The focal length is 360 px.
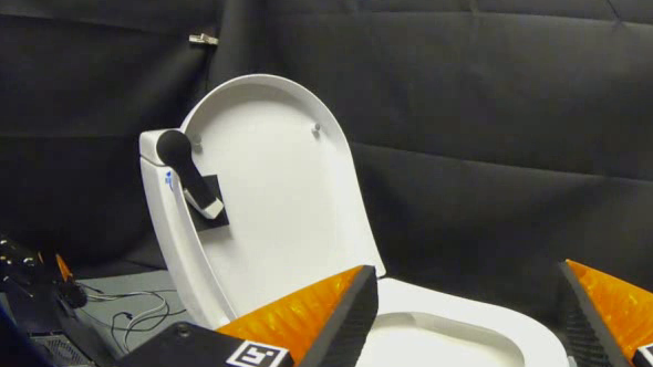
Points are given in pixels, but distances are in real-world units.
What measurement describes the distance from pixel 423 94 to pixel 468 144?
17.6 cm

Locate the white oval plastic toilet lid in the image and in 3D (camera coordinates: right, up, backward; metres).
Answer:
[272, 196], at (-0.089, -0.025, -0.591)

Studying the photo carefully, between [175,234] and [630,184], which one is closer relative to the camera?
[175,234]

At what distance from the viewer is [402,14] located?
31.73 inches

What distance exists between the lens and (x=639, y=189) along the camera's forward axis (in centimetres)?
54.4

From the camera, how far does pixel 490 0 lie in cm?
65.8

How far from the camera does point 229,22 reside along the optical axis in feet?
3.778

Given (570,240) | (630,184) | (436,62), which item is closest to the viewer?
(630,184)

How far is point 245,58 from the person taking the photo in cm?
116.9

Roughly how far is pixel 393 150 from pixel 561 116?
0.419m

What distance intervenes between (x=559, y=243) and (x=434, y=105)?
18.66 inches

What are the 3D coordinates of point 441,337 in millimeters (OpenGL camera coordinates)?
(170, -322, -575)

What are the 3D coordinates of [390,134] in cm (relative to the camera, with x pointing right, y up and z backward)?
(15.8, 14.1, -89.1)

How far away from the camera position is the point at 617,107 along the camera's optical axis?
0.540 meters

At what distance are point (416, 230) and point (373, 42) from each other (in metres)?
0.567

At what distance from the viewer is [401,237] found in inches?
36.88

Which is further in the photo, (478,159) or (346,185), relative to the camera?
(478,159)

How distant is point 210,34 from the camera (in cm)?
117.8
